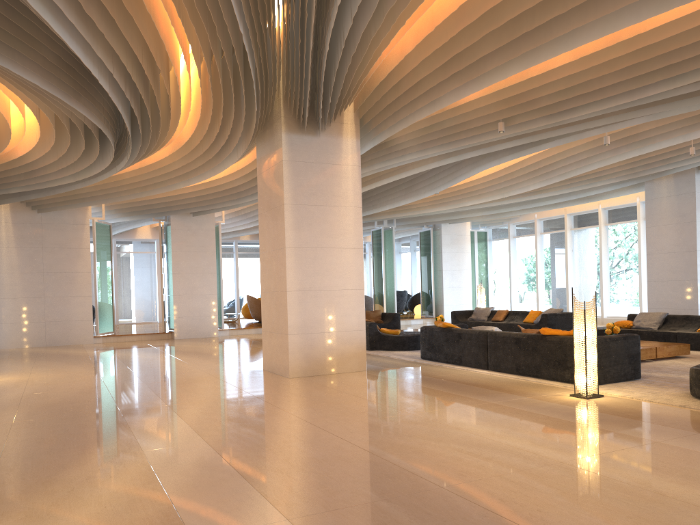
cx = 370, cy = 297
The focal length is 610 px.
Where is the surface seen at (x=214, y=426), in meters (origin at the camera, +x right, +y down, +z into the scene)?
(-1.46, 1.20, 5.64)

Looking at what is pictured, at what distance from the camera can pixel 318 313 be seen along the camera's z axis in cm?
892

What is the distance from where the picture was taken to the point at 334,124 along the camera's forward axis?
905cm

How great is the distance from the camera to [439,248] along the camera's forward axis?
70.7 feet

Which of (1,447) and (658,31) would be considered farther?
(658,31)

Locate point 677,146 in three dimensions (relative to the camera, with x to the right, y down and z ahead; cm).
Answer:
(583, -287, 1151)

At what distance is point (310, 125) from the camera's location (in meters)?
8.87

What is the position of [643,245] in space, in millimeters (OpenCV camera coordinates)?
(7666, -1474, 17048)

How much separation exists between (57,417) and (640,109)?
8.18 meters

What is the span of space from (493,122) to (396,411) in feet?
16.7

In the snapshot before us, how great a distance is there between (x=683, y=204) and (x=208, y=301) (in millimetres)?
12544

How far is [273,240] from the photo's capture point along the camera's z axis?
9.16 m

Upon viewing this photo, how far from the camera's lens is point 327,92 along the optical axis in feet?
26.0

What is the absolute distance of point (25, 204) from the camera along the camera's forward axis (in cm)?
1578

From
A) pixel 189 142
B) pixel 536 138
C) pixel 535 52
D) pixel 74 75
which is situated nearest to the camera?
pixel 535 52

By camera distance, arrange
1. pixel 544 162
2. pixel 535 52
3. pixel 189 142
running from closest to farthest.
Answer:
pixel 535 52 → pixel 189 142 → pixel 544 162

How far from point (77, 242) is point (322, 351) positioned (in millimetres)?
10574

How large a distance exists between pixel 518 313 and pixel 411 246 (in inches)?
505

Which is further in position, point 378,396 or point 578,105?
point 578,105

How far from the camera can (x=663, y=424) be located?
523 centimetres

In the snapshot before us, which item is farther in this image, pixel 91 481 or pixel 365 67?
pixel 365 67

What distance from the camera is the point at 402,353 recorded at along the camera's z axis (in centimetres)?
1159

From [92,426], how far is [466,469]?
372cm
